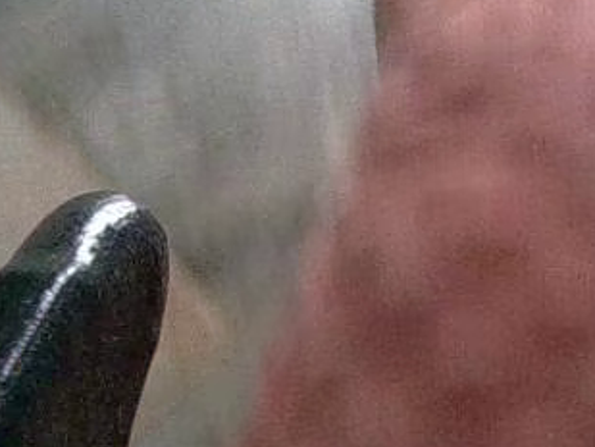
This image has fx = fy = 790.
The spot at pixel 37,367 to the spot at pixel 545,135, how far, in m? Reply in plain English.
The real-world distance between the spot at pixel 37,367 and the spot at pixel 545,135 is approximately 0.111 meters.
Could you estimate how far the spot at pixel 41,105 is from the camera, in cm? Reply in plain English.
The spot at pixel 41,105 sits 62.3 centimeters from the camera.
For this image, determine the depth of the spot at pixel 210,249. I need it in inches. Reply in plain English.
In this image, the depth of the spot at pixel 210,249 is roughly 22.3 inches.
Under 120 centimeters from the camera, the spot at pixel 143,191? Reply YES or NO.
YES
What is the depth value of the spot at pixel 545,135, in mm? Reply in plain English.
The range from the camera to the spot at pixel 545,135 is 150 millimeters.
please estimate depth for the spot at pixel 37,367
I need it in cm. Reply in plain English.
In this image, the depth of the spot at pixel 37,367 is roughly 6.9 centimeters.
